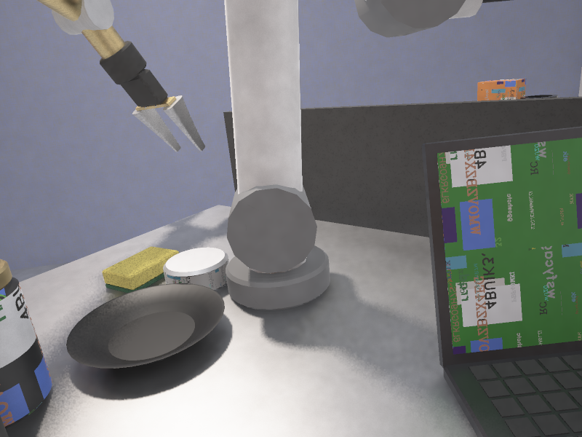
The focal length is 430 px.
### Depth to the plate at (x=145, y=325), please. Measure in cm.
Roughly 47.8 cm

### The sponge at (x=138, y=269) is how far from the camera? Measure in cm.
Roughly 57.2 cm

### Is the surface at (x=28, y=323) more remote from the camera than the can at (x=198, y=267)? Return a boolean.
False

